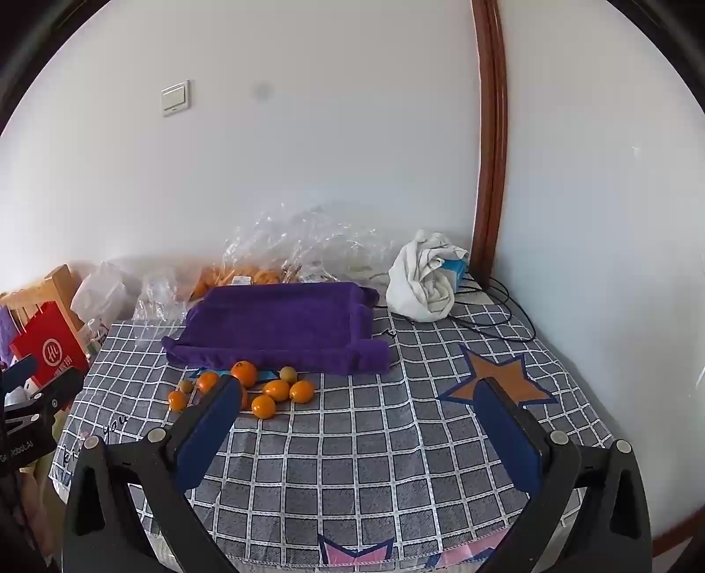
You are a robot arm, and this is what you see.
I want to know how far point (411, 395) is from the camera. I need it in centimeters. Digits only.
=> 36.5
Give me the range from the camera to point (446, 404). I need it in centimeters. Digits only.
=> 35.0
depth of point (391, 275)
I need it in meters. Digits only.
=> 0.584
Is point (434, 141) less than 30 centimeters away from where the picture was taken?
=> No
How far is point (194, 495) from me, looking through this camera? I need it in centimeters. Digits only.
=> 22.6
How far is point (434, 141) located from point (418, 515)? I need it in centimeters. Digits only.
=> 73.7
